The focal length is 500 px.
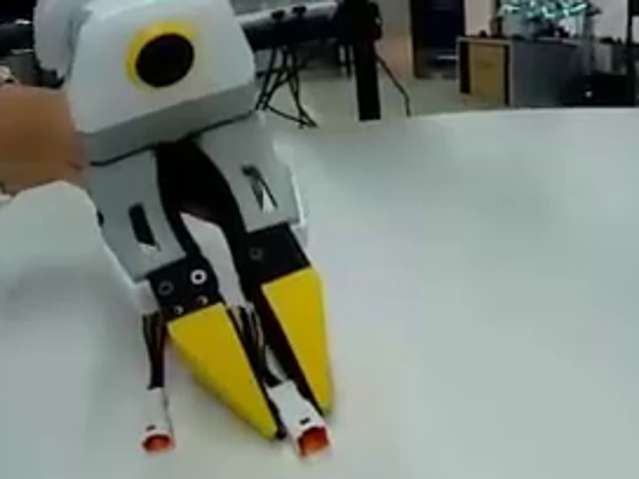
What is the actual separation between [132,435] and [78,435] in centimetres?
2.4

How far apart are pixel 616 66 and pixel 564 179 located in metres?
5.08

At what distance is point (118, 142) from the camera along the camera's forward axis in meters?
0.18

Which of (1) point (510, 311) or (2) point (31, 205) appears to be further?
(2) point (31, 205)

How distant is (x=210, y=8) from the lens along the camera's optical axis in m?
0.17

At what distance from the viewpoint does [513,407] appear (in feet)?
0.51

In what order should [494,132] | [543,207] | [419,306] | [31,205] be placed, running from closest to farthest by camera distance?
[419,306]
[543,207]
[31,205]
[494,132]

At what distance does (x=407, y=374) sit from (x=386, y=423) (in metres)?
0.03

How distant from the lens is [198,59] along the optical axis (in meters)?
0.17

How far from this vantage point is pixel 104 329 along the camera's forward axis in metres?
0.23

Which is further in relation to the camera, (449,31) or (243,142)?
(449,31)

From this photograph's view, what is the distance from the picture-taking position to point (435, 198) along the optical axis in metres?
0.34

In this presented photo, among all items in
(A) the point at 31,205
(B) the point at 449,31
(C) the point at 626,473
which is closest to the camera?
(C) the point at 626,473

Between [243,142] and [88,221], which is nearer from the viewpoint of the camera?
[243,142]

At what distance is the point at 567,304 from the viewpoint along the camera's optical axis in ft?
0.68

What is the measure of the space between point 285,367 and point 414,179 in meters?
0.25

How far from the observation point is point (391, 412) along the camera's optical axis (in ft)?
0.53

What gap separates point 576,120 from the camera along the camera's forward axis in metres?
0.59

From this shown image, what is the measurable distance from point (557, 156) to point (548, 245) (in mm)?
214

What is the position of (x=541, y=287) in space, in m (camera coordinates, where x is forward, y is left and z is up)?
(0.222, -0.108, -0.022)

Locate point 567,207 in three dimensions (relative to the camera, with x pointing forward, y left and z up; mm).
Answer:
(311, -171, 25)

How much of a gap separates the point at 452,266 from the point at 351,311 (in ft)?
0.21

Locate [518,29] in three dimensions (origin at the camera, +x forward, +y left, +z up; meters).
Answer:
(4.725, -2.136, 2.342)
